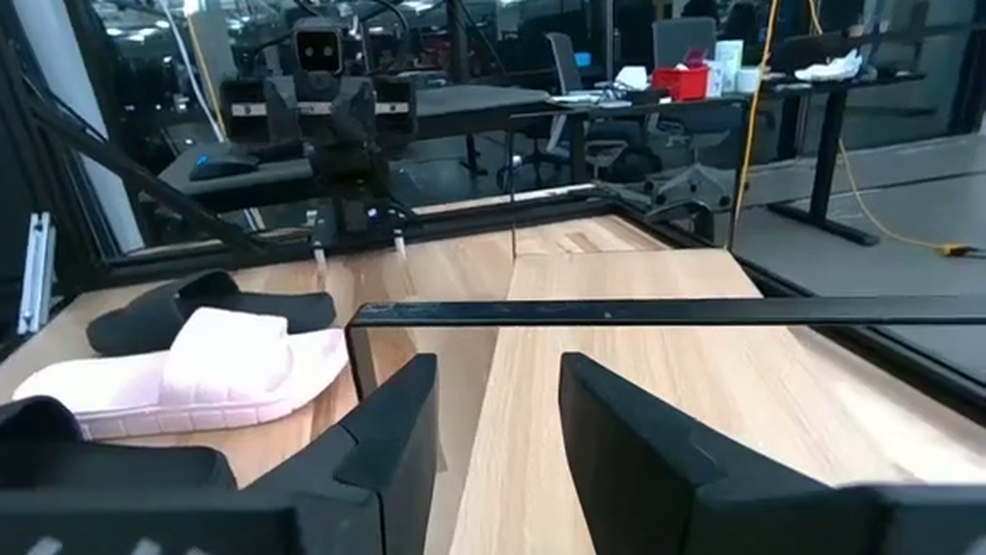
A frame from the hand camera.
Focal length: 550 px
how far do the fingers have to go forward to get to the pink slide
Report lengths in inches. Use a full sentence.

To be level with the pink slide, the gripper must still advance 9.9 inches.

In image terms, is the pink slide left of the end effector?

Yes.

